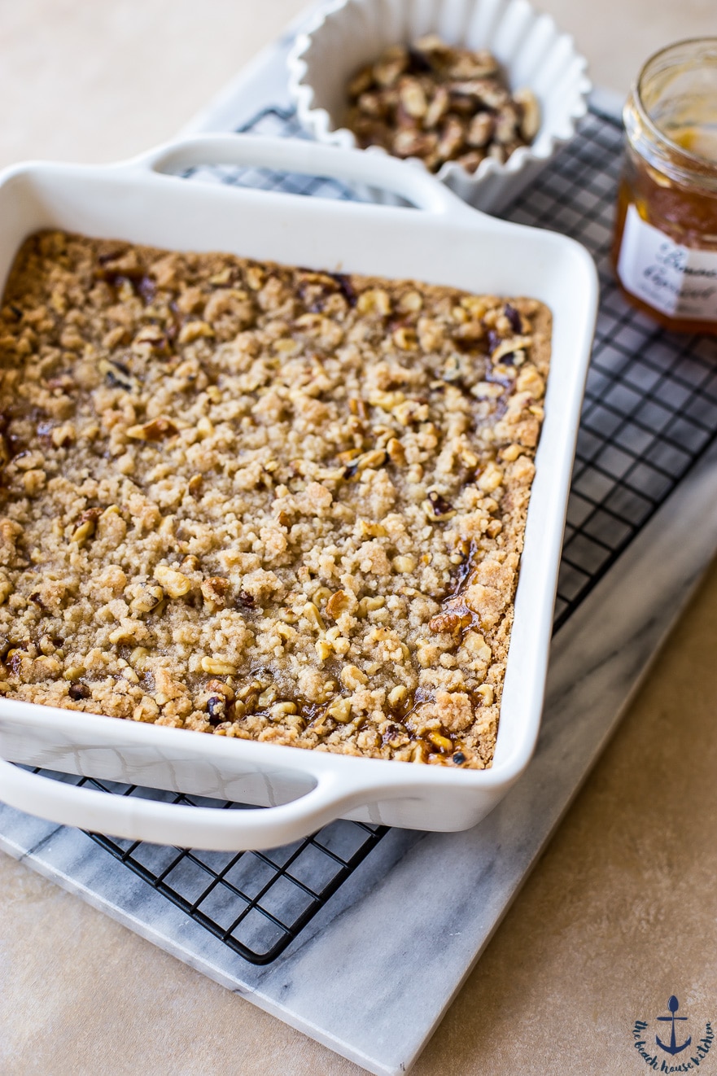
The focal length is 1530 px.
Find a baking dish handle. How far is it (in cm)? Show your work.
Pixel: (308, 164)
Opposite edges: (124, 164), (483, 216)
Span in pixels = √((483 - 124)² + (216 - 164)²) = 363 px
Physical span ≈ 14.0 cm
Depth = focal length × physical span / span in pixels = 1530 × 14.0 / 363 = 59.0 cm
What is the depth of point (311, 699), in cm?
51.5
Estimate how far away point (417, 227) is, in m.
0.581
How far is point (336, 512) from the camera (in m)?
0.550
